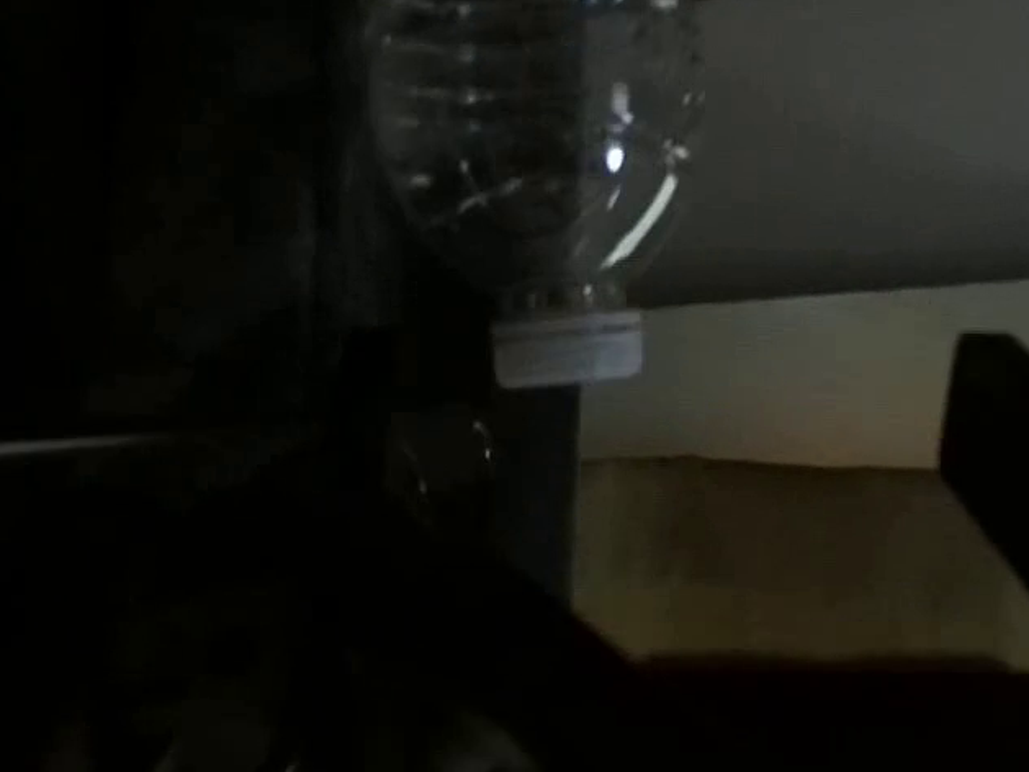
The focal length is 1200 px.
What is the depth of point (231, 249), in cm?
27.7
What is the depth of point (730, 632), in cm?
69.8
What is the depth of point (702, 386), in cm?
77.6
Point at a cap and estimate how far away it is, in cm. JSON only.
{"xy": [568, 349], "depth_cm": 20.9}
